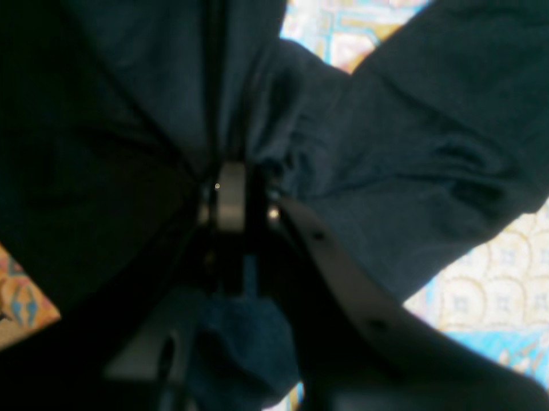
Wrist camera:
Tell me the distance between point (76,77) and point (433,139). Use inches. Leave out the unit.
6.9
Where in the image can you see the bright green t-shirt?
can't see any bright green t-shirt
Which sits closer to the camera, the t-shirt near (420,143) or point (95,46), in this frame?
point (95,46)
What's the range from the camera to point (218,338), in inches? Leave out the unit.
5.9
